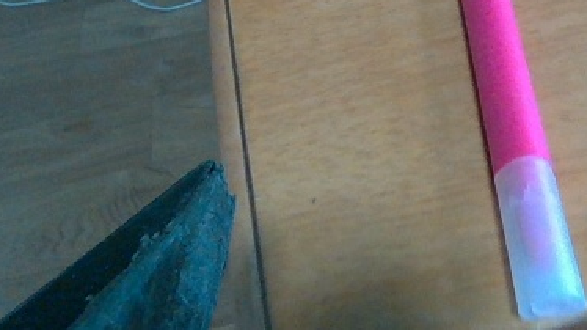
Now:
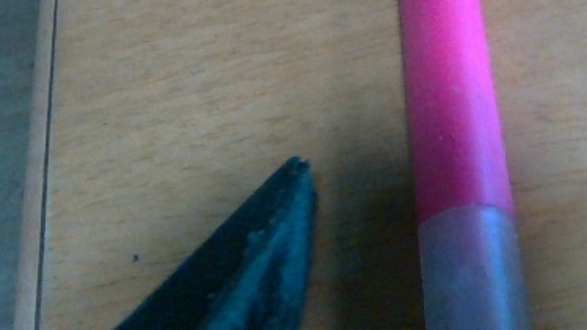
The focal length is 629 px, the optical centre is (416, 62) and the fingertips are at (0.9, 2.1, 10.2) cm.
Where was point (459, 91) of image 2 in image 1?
[517, 96]
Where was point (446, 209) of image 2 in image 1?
[513, 160]
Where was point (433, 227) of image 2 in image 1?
[506, 171]
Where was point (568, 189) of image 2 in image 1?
[583, 159]
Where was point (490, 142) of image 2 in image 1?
[537, 126]
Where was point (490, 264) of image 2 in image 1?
[543, 189]
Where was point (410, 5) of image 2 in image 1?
[479, 48]
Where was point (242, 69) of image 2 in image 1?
[367, 89]
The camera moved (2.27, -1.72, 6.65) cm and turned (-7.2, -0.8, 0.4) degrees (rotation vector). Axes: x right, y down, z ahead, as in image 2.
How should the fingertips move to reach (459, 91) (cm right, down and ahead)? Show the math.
In image 1: (517, 96)
Lens distortion: small
Without the rotation = (517, 96) rotated by (7.2, 0.8, -0.4) degrees = (526, 16)
Shift in y = 16 - 91 = -75 px
Pixels from centre = 16 - 62 = -46 px
Depth = (focal length * move down - pixels from centre * move ahead) / shift = (629 * (-1.72) - (-46) * 6.65) / (-75) = (-1081.88 - (-305.9)) / (-75) = -775.98 / (-75) = 10.3 cm
Right of the camera = (x - centre x) * depth / focal length = (459 - 416) * 10.3 / 629 = 0.7 cm
Down from the camera = (y - centre y) * depth / focal length = (91 - 62) * 10.3 / 629 = 0.5 cm
Offset = (right, down, depth) - fingertips = (0.7, 0.5, 10.3) - (0.9, 2.1, 10.2) = (-0.2, -1.6, 0.1) cm
Is that point where the fingertips would close? maybe
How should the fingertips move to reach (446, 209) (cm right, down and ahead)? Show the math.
In image 1: (513, 160)
Lens distortion: small
Without the rotation = (513, 160) rotated by (7.2, 0.8, -0.4) degrees = (521, 80)
Shift in y = 80 - 209 = -129 px
Pixels from centre = 80 - 62 = 18 px
Depth = (focal length * move down - pixels from centre * move ahead) / shift = (629 * (-1.72) - 18 * 6.65) / (-129) = (-1081.88 - 119.7) / (-129) = -1201.58 / (-129) = 9.3 cm
Right of the camera = (x - centre x) * depth / focal length = (446 - 416) * 9.3 / 629 = 0.4 cm
Down from the camera = (y - centre y) * depth / focal length = (209 - 62) * 9.3 / 629 = 2.2 cm
Offset = (right, down, depth) - fingertips = (0.4, 2.2, 9.3) - (0.9, 2.1, 10.2) = (-0.5, 0.1, -0.9) cm
Is that point where the fingertips would close? yes
